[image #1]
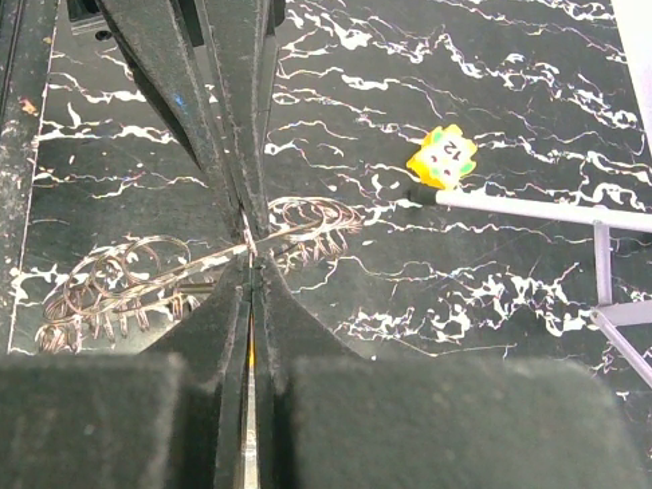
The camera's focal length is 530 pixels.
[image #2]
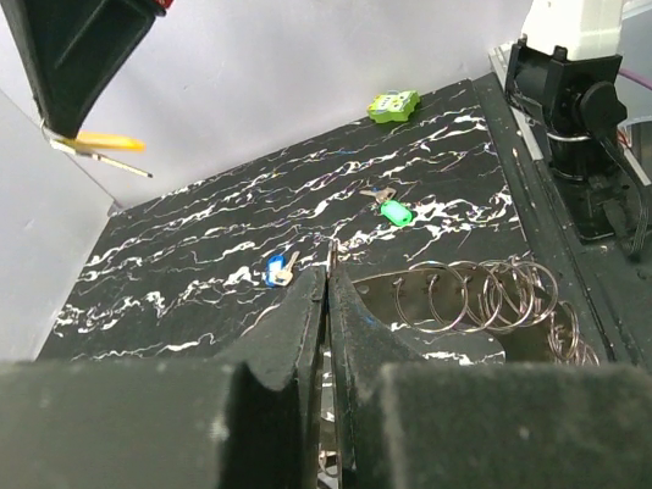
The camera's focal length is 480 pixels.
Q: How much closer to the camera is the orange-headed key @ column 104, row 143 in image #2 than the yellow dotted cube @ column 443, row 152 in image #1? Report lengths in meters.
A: 0.255 meters
